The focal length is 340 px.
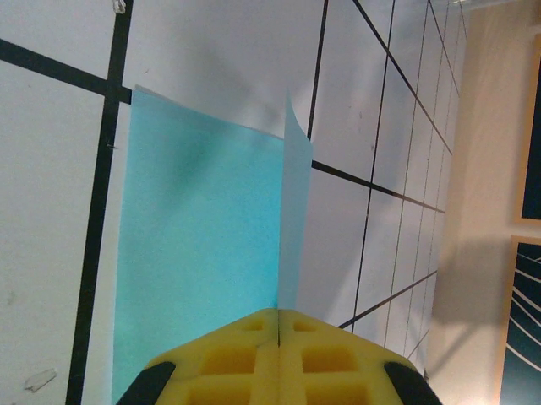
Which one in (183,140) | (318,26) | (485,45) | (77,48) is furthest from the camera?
(485,45)

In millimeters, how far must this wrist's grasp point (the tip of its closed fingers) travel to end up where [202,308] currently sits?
34

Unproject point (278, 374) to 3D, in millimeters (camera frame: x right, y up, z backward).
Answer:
(2, -31, -61)

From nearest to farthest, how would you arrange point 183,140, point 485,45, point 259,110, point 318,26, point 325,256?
point 183,140, point 259,110, point 318,26, point 325,256, point 485,45

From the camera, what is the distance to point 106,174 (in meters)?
0.08

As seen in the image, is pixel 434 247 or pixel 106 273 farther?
pixel 434 247

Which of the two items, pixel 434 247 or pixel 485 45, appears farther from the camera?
pixel 485 45

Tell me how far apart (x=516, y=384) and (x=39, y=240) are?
72.7 centimetres

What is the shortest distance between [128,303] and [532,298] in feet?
2.20

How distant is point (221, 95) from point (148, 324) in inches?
3.02

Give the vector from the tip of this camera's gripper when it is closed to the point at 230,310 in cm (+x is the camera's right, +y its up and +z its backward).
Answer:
(-1.6, -0.7, -3.5)

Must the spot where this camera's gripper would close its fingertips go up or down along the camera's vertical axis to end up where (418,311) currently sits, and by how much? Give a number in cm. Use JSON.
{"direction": "down", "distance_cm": 11.6}

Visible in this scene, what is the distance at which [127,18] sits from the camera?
8.4 centimetres

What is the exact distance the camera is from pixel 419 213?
0.40 m

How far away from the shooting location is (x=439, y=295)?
2.043 ft

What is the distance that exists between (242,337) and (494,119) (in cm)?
69.2

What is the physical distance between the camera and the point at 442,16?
1.276ft

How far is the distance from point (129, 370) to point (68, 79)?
79 millimetres

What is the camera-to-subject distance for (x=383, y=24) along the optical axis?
0.23 m

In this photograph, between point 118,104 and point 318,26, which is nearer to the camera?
point 118,104

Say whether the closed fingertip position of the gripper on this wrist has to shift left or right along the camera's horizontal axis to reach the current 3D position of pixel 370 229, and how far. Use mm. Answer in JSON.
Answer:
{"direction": "right", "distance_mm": 76}

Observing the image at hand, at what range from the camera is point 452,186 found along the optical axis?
0.62 metres

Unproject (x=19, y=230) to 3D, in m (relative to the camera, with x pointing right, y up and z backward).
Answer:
(-0.053, -0.006, -0.070)

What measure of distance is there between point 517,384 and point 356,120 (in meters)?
0.61

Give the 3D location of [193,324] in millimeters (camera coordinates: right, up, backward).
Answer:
(-26, -41, -114)

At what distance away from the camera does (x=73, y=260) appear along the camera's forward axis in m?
0.08

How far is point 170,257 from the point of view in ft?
0.34
